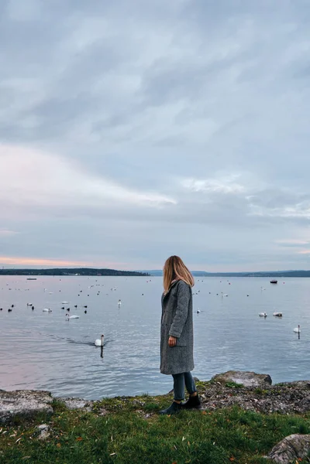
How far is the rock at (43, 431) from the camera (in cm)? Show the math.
Endpoints: (43, 424), (43, 440)
Actual size ≈ 26.3 cm
Size in pixels = 440 - 424 = 16 px
Focal length ≈ 360 px
Depth = focal length × actual size / size in pixels = 360 × 26.3 / 16 = 591.8 cm
